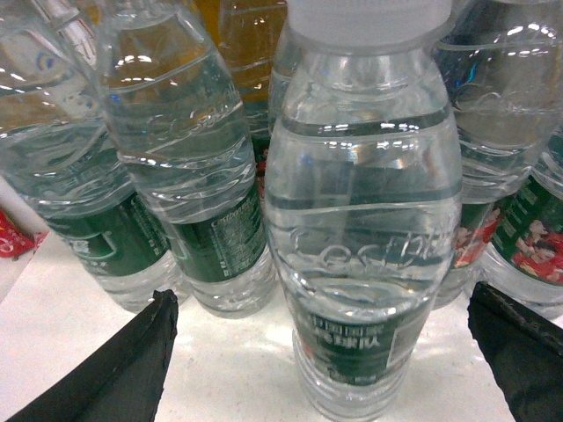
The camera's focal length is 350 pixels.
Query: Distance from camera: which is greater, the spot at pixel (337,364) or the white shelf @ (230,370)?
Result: white shelf @ (230,370)
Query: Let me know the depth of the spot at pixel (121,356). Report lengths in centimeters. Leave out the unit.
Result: 7.3
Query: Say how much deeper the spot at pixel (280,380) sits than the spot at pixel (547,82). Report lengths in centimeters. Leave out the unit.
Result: 9.8
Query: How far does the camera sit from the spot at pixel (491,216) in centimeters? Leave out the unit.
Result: 16.8
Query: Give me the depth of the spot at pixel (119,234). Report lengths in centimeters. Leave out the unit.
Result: 19.0
